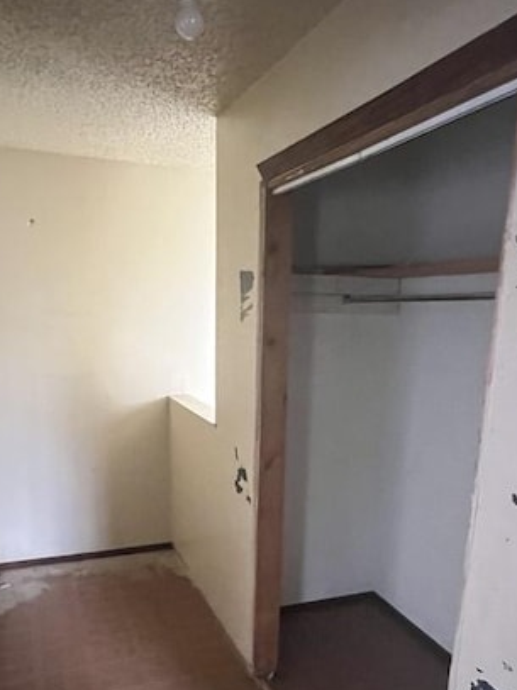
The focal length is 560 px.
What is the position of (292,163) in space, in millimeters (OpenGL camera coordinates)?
(103, 532, -1920)

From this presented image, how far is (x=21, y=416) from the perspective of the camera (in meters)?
3.15

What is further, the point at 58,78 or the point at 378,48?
the point at 58,78

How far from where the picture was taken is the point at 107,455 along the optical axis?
3.33 metres

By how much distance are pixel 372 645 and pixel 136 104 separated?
8.46ft

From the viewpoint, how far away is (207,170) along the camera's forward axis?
3485 millimetres

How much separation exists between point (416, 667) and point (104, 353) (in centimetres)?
235

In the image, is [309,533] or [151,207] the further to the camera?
[151,207]

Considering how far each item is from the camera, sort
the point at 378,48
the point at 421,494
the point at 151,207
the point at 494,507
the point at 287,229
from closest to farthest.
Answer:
1. the point at 494,507
2. the point at 378,48
3. the point at 287,229
4. the point at 421,494
5. the point at 151,207

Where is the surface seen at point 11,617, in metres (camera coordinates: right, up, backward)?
(-1.27, -1.40, -2.59)

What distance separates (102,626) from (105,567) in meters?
0.68

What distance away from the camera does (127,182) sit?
10.8ft

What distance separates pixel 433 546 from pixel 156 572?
1620 mm

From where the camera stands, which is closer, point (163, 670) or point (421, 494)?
point (163, 670)

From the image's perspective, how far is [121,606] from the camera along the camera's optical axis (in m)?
2.74

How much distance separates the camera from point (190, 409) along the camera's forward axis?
3.04 meters

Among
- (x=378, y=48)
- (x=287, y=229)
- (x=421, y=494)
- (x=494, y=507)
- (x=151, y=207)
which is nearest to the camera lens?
(x=494, y=507)

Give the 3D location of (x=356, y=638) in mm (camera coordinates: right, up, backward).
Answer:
(486, -1456, -2526)

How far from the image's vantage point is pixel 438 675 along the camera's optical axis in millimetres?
2248

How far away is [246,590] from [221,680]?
1.31 feet

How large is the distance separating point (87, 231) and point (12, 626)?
2.11 m

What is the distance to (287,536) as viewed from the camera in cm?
275

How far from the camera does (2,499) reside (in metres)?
3.11
